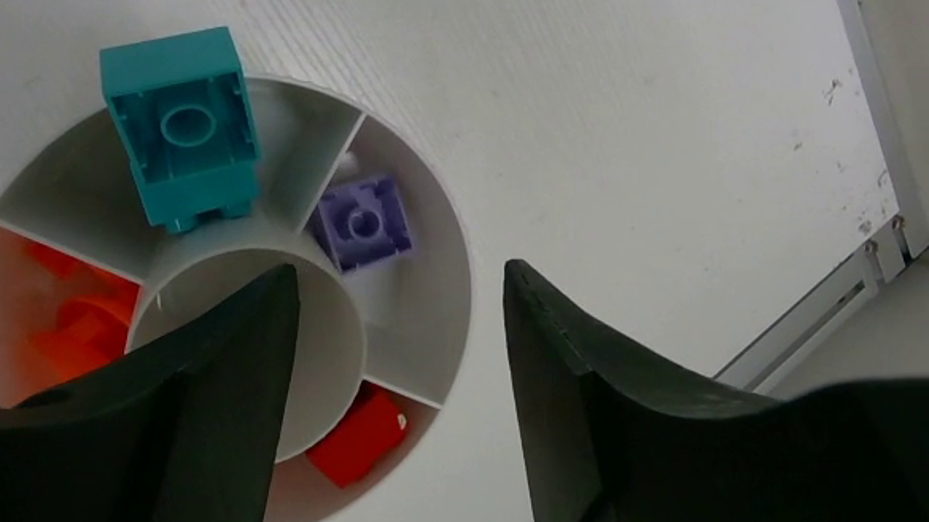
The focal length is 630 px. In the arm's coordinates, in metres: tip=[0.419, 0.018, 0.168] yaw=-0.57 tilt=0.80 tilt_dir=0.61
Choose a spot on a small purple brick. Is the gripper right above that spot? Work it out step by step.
Small purple brick: pixel (358, 223)
Spot straight below the gripper: (345, 235)
Offset right in the image ≈ 0.006 m
Offset up in the image ≈ 0.004 m
Image right, in the arm's axes = (cos(yaw), sin(yaw)) = (cos(-0.57), sin(-0.57)) = (0.842, -0.540)
Image up, in the arm's axes = (-sin(yaw), cos(yaw)) = (0.540, 0.842)
Move = offset right * image right + offset up * image up = 0.006 * (0.842, -0.540) + 0.004 * (0.540, 0.842) = (0.007, 0.000) m
Goal = tip + move = (0.419, 0.018) + (0.007, 0.000) = (0.426, 0.018) m
Distance to move = sqrt(0.007^2 + 0.000^2) = 0.007 m
Lined up (within 0.02 m)? 0.007 < 0.02, so yes
